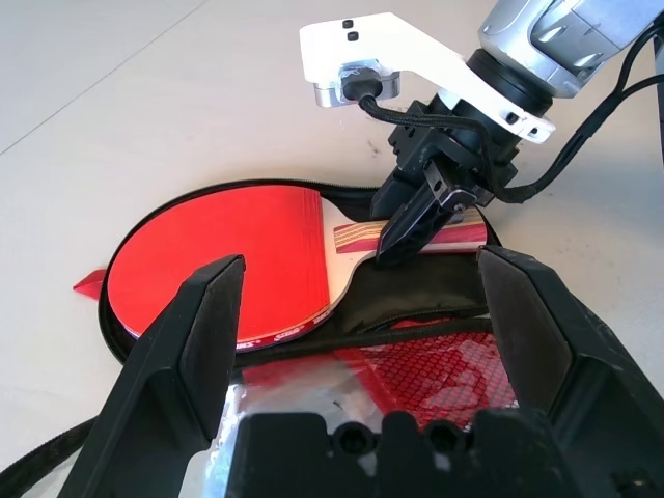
Prompt: depth from camera for the spot at (x=100, y=208)
Response: approx. 345mm

Prompt: depth from camera for the spot at (x=263, y=167)
Response: approx. 369mm

Prompt: depth from camera for the spot at (x=489, y=360)
Response: approx. 230mm

Prompt: depth from camera for the spot at (x=112, y=185)
Response: approx. 361mm

Prompt: depth from camera for the spot at (x=628, y=372)
Response: approx. 72mm

Prompt: depth from camera for the spot at (x=580, y=206)
Response: approx. 322mm

Prompt: Length of the straight line joining the spot at (x=112, y=185) and the spot at (x=580, y=206)?
Response: approx. 394mm

Prompt: What is the distance between the spot at (x=489, y=360) and the spot at (x=628, y=372), measured point to point?
Response: approx. 166mm

